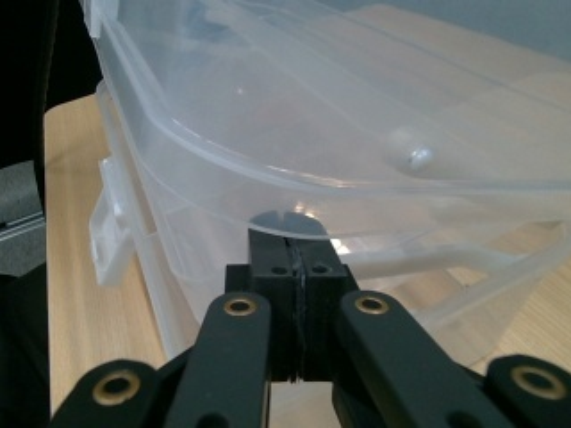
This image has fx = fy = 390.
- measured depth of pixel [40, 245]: 127.0 cm.
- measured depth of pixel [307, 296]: 7.9 cm.
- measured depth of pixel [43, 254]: 123.5 cm.
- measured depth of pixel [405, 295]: 27.0 cm.
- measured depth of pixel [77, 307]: 28.2 cm.
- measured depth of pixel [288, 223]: 9.6 cm.
